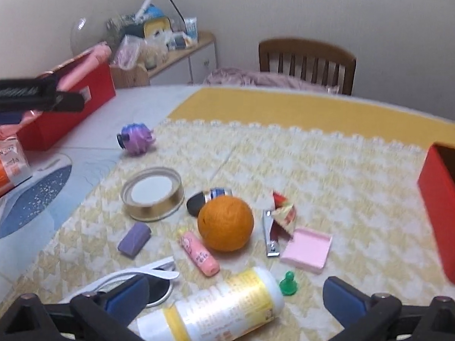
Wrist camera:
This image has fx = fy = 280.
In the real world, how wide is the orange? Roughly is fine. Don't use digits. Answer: five centimetres
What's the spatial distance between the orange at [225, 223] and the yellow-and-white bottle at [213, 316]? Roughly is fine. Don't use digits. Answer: nine centimetres
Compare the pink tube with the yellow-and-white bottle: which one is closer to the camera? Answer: the yellow-and-white bottle
